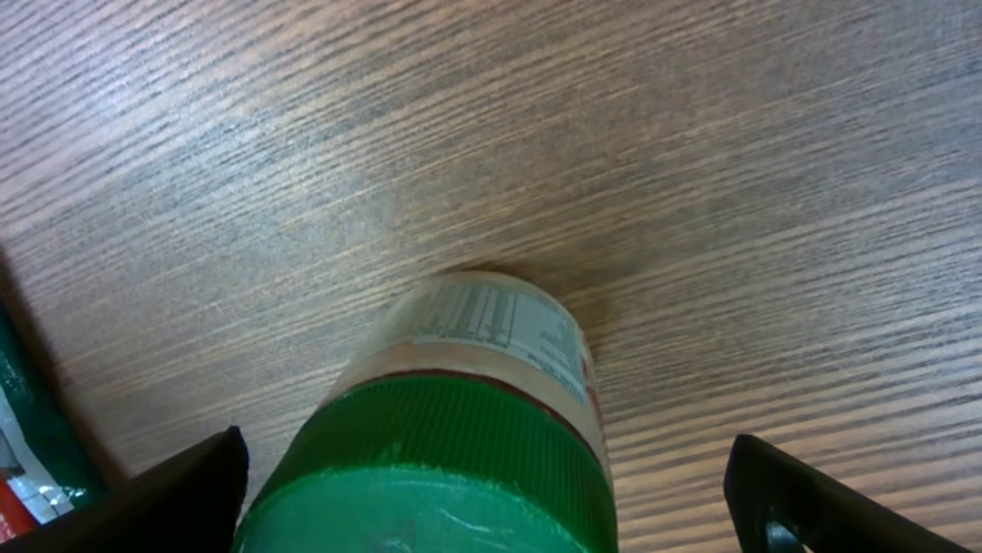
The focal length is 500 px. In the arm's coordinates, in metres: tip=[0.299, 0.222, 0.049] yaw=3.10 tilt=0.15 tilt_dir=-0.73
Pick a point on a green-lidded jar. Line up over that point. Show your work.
Green-lidded jar: pixel (445, 460)
Where the gripper would land: (509, 325)
Gap right in the picture: about -0.002 m
Gap up in the picture: about 0.022 m, ignoring height (the point only appears below the landing spot because of the viewpoint)
Picture right, in the arm's axes = (cos(yaw), sin(yaw)) = (cos(3.10), sin(3.10)) = (-0.999, 0.042)
Picture up, in the arm's axes = (-sin(yaw), cos(yaw)) = (-0.042, -0.999)
Move = gap right * picture right + gap up * picture up = -0.002 * (-0.999, 0.042) + 0.022 * (-0.042, -0.999) = (0.001, -0.022) m
Target = tip + move = (0.299, 0.222) + (0.001, -0.022) = (0.300, 0.200) m
Length of the move = sqrt(0.001^2 + (-0.022)^2) = 0.022 m
Lined up before the move (within 0.02 m)? 0.022 >= 0.02, so no
